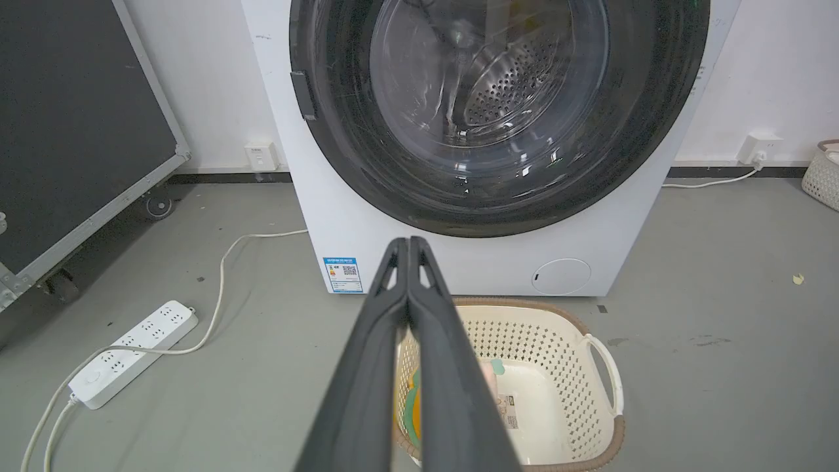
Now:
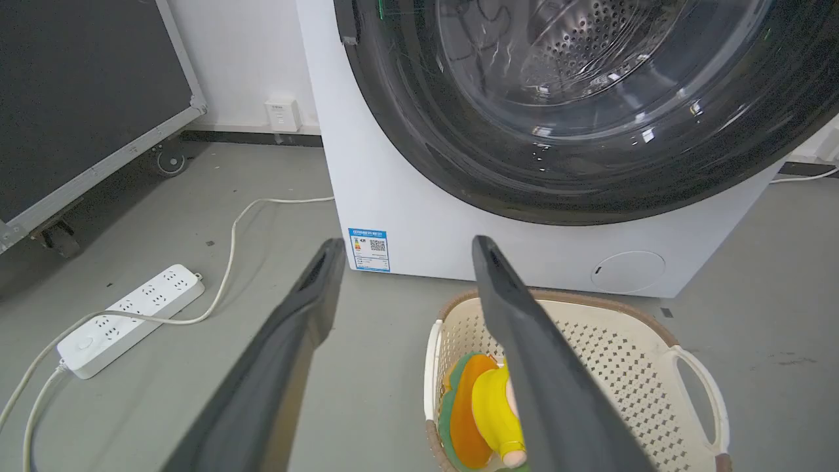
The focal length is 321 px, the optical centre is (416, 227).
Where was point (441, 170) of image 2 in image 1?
[391, 206]
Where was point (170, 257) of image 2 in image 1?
[164, 294]
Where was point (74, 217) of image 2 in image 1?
[73, 265]
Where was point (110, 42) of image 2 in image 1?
[101, 106]
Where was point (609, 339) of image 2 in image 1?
[543, 334]
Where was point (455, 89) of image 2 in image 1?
[396, 143]
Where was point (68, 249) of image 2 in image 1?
[68, 294]
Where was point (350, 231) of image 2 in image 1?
[324, 259]
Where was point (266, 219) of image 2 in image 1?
[251, 254]
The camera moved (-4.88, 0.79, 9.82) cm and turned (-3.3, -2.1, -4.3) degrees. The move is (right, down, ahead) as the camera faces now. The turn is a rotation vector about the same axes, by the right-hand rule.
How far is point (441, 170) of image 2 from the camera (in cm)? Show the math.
In image 1: (391, 206)
Lens distortion: small
Without the rotation = (391, 206) rotated by (3.3, 2.1, 4.3) degrees = (405, 186)
Disparity in x = 405 - 441 = -36 px
Pixels from centre = 405 - 416 = -11 px
Depth = (focal length * move right - pixels from centre * move ahead) / disparity = (321 * (-4.88) - (-11) * 9.82) / (-36) = (-1566.48 - (-108.02)) / (-36) = -1458.46 / (-36) = 40.5 cm
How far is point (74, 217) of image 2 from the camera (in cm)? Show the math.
In image 1: (73, 265)
Lens distortion: too large to triangulate
Depth by eye ≈ 85.1 cm
